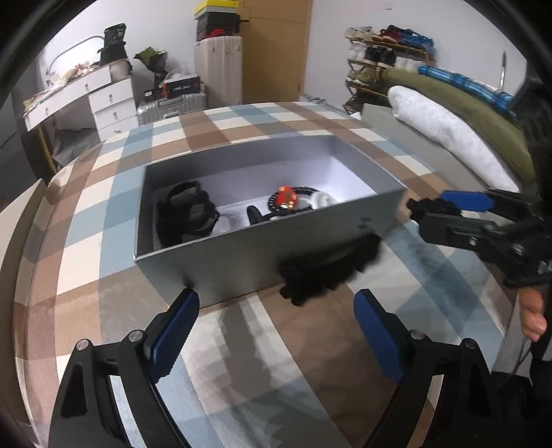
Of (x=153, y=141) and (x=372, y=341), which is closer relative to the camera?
(x=372, y=341)

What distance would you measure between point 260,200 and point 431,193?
10.32 inches

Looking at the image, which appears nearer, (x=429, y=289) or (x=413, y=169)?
(x=429, y=289)

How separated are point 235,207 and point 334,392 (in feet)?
0.573

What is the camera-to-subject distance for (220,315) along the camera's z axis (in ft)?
0.433

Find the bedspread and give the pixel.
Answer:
[86, 214]

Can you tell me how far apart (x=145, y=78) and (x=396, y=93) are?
1.928 m

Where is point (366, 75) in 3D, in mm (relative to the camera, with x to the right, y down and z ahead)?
(693, -1219, 1162)

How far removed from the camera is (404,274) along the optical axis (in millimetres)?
161

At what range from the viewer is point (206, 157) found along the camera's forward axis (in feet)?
0.524

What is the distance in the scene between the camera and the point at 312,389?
0.101 metres

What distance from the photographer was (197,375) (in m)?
0.103

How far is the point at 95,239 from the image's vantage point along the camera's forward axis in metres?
0.163

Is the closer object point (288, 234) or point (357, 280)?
point (288, 234)

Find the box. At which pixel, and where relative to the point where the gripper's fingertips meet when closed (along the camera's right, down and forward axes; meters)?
[241, 255], offset (-0.018, -0.025, -0.022)

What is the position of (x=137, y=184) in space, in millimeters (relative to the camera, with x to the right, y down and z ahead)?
(-179, -66, 226)

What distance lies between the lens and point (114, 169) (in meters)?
0.255

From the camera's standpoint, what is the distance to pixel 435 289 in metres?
0.150

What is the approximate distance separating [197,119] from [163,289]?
1.406 ft
